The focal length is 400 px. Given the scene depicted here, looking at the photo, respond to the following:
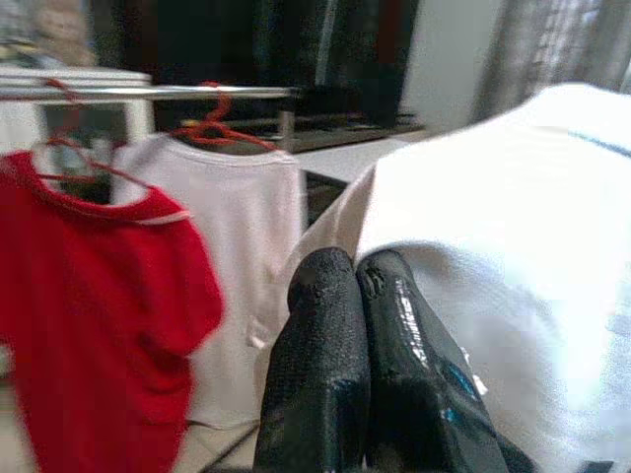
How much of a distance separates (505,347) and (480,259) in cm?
2.3

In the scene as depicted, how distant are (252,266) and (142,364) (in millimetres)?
292

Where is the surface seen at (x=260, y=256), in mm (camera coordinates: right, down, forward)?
(-126, 43, 876)

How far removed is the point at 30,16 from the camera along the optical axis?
117.4cm

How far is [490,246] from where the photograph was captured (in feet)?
0.319

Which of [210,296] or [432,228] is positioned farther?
[210,296]

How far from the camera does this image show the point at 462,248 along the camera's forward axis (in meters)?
0.095

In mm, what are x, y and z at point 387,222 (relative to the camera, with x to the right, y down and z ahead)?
(16, -3, 91)

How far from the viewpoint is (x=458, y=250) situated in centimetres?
9.5

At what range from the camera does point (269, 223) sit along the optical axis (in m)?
0.854

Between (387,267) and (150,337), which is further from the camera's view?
(150,337)

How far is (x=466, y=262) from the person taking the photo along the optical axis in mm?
96

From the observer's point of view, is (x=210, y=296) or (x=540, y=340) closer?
(x=540, y=340)

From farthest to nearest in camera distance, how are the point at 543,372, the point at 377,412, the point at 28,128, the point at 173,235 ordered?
1. the point at 28,128
2. the point at 173,235
3. the point at 543,372
4. the point at 377,412

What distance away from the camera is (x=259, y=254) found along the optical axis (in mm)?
874

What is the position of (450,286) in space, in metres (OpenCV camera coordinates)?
(0.032, 0.012, 0.098)

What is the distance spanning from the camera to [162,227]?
61.5 cm

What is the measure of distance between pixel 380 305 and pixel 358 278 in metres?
0.013

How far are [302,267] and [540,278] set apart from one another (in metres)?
0.059

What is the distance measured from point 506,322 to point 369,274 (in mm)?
41

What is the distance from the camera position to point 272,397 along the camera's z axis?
0.062 m

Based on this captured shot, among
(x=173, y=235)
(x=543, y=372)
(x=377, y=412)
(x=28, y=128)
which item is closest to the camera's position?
(x=377, y=412)
